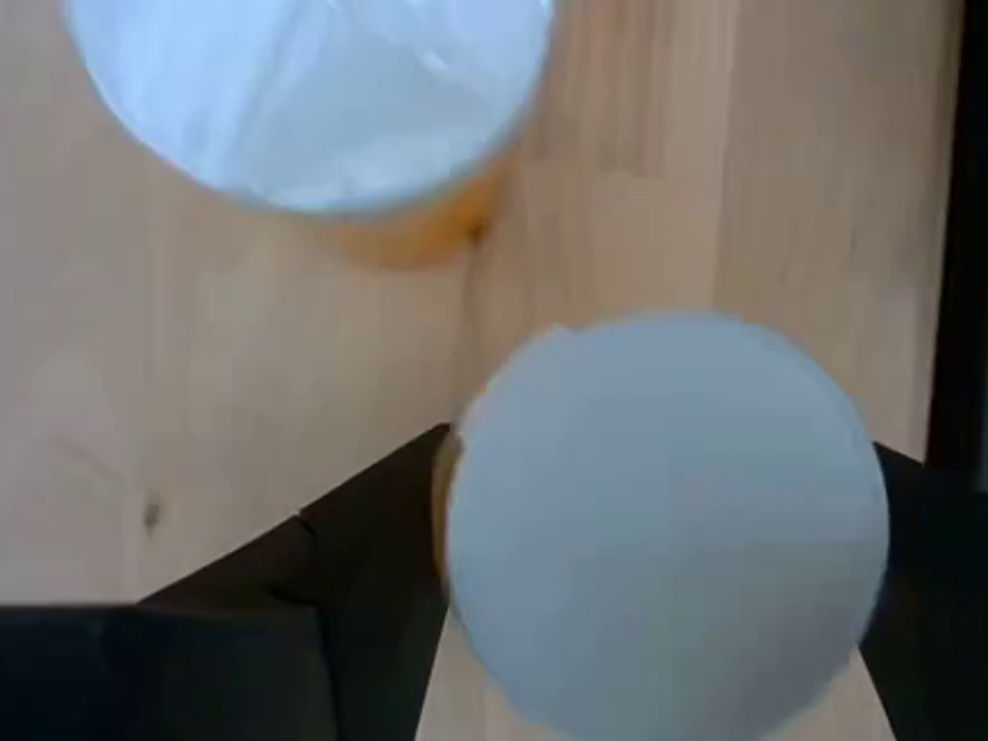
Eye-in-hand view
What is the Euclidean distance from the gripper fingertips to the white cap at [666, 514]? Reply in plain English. The white cap at [666, 514] is located 3.6 cm from the end effector's fingertips.
